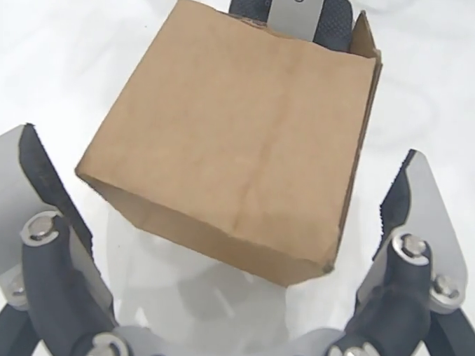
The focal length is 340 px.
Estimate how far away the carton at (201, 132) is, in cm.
10.2
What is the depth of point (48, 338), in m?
0.062
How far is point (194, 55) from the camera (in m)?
0.115
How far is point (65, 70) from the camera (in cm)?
21.3
